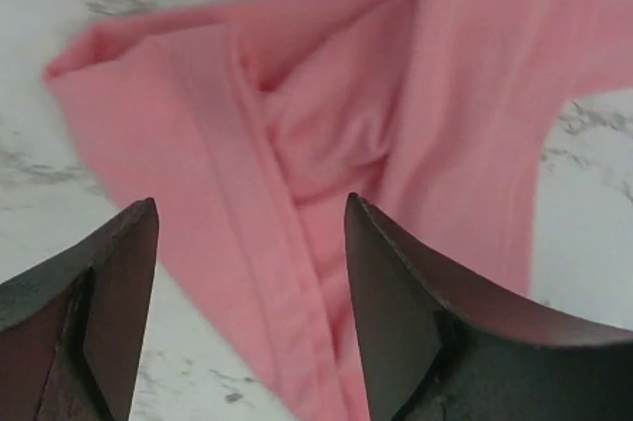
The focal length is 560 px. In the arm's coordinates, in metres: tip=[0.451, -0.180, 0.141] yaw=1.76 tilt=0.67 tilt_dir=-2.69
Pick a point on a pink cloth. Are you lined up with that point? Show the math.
Pink cloth: at (413, 96)
Going straight down, the gripper lands at: (298, 130)
Gap right in the image: about 0.046 m
Gap up in the image: about 0.019 m
Image right, in the arm's axes = (cos(yaw), sin(yaw)) = (cos(1.76), sin(1.76)) = (-0.188, 0.982)
Image up, in the arm's axes = (-sin(yaw), cos(yaw)) = (-0.982, -0.188)
Move = gap right * image right + gap up * image up = 0.046 * (-0.188, 0.982) + 0.019 * (-0.982, -0.188) = (-0.027, 0.042) m
New position = tip + move = (0.451, -0.180) + (-0.027, 0.042) = (0.424, -0.138) m
Length of the move = sqrt((-0.027)^2 + 0.042^2) = 0.050 m
Lined up (within 0.02 m)? 0.050 >= 0.02, so no
